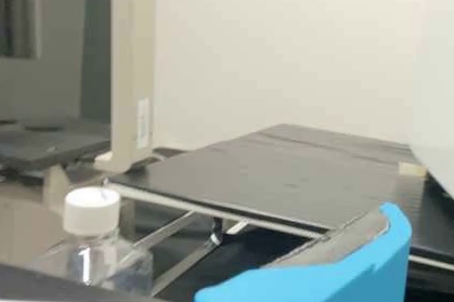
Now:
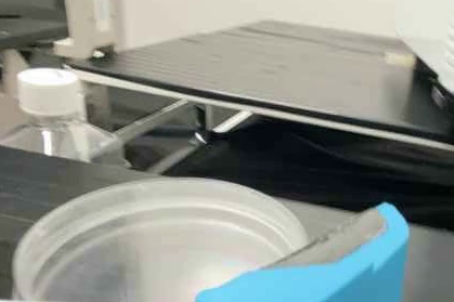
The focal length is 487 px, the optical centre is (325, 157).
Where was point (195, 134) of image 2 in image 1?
[211, 236]
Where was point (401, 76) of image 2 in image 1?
[413, 187]
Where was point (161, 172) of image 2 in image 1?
[175, 279]
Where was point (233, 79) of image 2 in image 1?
[260, 195]
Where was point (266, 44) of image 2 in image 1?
[285, 153]
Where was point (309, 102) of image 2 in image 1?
[334, 222]
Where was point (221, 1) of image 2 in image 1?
[240, 104]
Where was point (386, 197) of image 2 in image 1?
out of view
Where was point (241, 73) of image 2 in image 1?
[266, 187]
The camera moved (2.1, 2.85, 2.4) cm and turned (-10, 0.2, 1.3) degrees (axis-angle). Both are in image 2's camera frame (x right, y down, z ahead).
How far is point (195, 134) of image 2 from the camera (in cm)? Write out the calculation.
Same point in image 1: (211, 236)
Lens distortion: small
With the camera's turn undone = (211, 236) rotated by (10, -0.2, -1.3) degrees = (212, 153)
Disparity in y = 153 − 134 = 19 px
Pixels from centre = 153 − 157 = -4 px
Depth = (focal length × move down − pixels from centre × move ahead) ÷ disparity = (487 × 2.85 − (-4) × 2.4) ÷ 19 = (1387.95 − (-9.6)) ÷ 19 = 1397.55 ÷ 19 = 73.6 cm
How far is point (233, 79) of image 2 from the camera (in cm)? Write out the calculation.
Same point in image 1: (260, 195)
Lens distortion: small
With the camera's turn undone = (260, 195) rotated by (10, -0.2, -1.3) degrees = (258, 111)
Disparity in y = 111 − 79 = 32 px
Pixels from centre = 111 − 157 = -46 px
Depth = (focal length × move down − pixels from centre × move ahead) ÷ disparity = (487 × 2.85 − (-46) × 2.4) ÷ 32 = (1387.95 − (-110.4)) ÷ 32 = 1498.35 ÷ 32 = 46.8 cm
